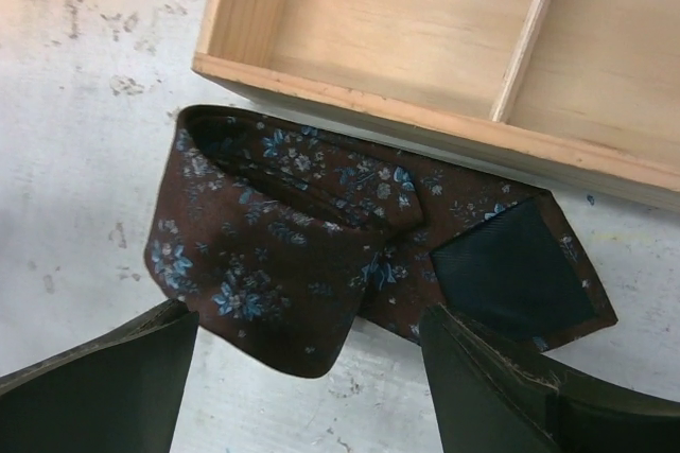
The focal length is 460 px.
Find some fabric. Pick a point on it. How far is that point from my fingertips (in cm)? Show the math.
Where the fingertips would meet: pixel (305, 310), depth ≈ 14.9 cm
Fabric: pixel (353, 211), depth ≈ 18.7 cm
Forward = object depth - fingertip depth = 18.7 - 14.9 = 3.8 cm
Right of the fingertips ≈ 1.9 cm
Down from the fingertips ≈ -3.5 cm
Total distance = √(forward² + right² + down²) = √(3.8² + 1.9² + (-3.5)²) = 5.5 cm
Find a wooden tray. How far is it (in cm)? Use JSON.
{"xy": [613, 105], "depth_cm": 16.7}
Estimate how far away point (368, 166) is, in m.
0.19
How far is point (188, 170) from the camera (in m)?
0.16
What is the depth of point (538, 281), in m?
0.17
